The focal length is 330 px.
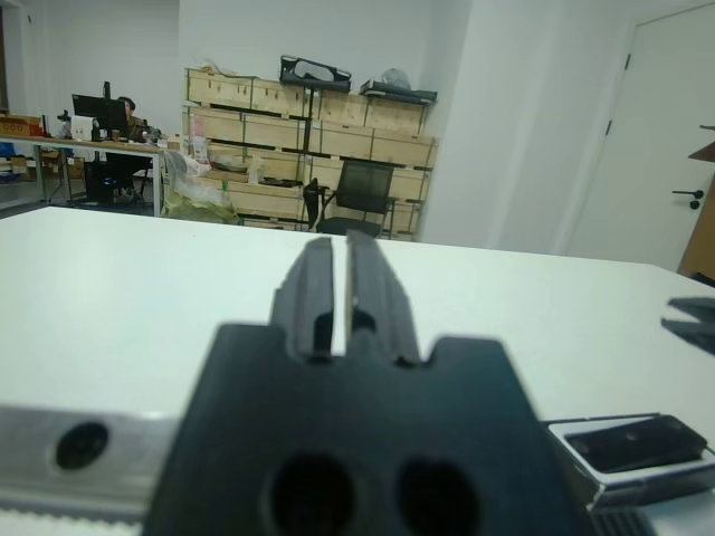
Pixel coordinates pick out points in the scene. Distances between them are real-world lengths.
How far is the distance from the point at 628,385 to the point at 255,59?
3.435 meters

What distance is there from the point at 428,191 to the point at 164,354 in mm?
2755

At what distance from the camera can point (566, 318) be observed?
1.399 feet

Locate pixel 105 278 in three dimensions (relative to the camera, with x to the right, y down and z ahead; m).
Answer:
(-0.277, 0.011, 0.393)

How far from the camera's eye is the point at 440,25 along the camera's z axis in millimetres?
2691

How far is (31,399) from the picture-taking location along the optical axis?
0.675 ft

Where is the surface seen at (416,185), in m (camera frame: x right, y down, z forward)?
(0.672, -0.720, 2.828)

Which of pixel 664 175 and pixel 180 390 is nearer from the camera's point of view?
pixel 180 390

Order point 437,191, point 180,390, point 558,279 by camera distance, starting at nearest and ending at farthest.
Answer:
point 180,390
point 558,279
point 437,191

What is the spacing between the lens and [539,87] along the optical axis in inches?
93.06

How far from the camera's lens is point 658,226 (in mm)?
1904

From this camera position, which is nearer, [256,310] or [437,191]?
[256,310]

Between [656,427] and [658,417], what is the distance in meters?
0.015

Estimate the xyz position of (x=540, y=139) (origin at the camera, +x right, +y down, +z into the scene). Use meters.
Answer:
(1.520, -0.983, 2.471)

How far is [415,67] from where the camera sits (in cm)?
299.9

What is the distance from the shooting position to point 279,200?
102.40 inches

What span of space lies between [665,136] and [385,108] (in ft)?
6.114

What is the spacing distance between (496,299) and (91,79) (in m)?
4.804

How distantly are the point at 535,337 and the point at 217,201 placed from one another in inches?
82.81

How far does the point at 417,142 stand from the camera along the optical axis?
2719 millimetres

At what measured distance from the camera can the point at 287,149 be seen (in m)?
2.714

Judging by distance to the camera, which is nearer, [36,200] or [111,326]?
[111,326]

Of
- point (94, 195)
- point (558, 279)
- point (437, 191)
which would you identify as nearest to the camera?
point (558, 279)
